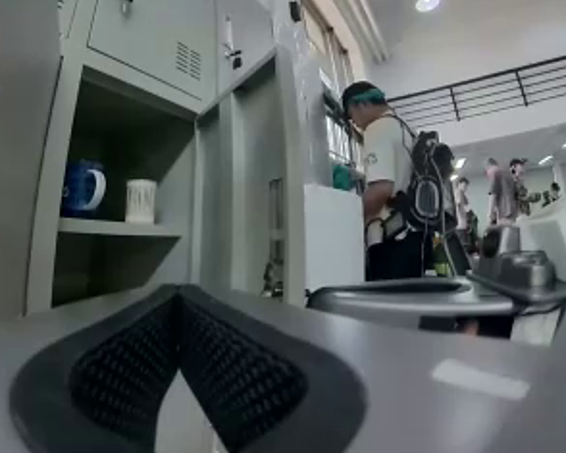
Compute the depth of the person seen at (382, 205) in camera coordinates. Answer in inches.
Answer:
55.1 inches.
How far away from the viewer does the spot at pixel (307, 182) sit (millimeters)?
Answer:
972 millimeters.
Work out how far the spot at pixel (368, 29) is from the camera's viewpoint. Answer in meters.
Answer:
4.882 meters.
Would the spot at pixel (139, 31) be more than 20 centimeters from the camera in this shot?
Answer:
Yes.
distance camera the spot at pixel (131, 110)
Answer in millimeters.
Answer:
424 millimeters.
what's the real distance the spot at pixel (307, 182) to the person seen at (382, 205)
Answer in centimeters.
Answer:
57.1 centimeters.
